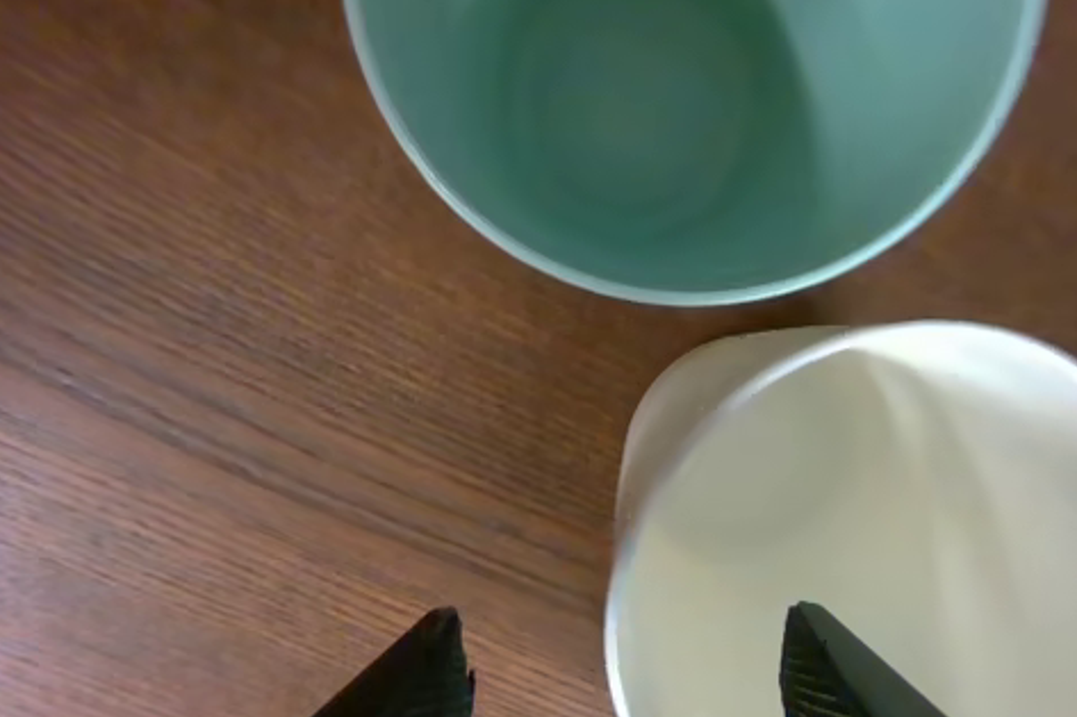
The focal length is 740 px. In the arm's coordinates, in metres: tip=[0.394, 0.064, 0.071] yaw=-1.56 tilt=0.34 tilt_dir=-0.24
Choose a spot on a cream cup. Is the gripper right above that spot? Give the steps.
Cream cup: pixel (891, 551)
Going straight down, the gripper lands at: (623, 623)
Error right in the image ≈ 0.067 m
Error up in the image ≈ -0.014 m (measured in the arm's xy plane; from this camera angle, the point appears above the landing spot)
Image right, in the arm's axes = (cos(yaw), sin(yaw)) = (cos(-1.56), sin(-1.56)) = (0.011, -1.000)
Image up, in the arm's axes = (-sin(yaw), cos(yaw)) = (1.000, 0.011)
Move = error right × image right + error up × image up = 0.067 × (0.011, -1.000) + (-0.014) × (1.000, 0.011) = (-0.013, -0.067) m
Goal = tip + move = (0.394, 0.064) + (-0.013, -0.067) = (0.381, -0.003) m
Length of the move = √((-0.013)² + (-0.067)²) = 0.068 m
Lined up (within 0.02 m)? 0.068 ≥ 0.02, so no
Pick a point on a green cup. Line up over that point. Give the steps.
Green cup: pixel (686, 110)
Going straight down, the gripper lands at: (623, 623)
Error right in the image ≈ 0.019 m
Error up in the image ≈ 0.085 m
Image right, in the arm's axes = (cos(yaw), sin(yaw)) = (cos(-1.56), sin(-1.56)) = (0.011, -1.000)
Image up, in the arm's axes = (-sin(yaw), cos(yaw)) = (1.000, 0.011)
Move = error right × image right + error up × image up = 0.019 × (0.011, -1.000) + 0.085 × (1.000, 0.011) = (0.085, -0.018) m
Goal = tip + move = (0.394, 0.064) + (0.085, -0.018) = (0.479, 0.046) m
Length of the move = √(0.085² + (-0.018)²) = 0.087 m
Lined up already (within 0.02 m)? 0.087 ≥ 0.02, so no
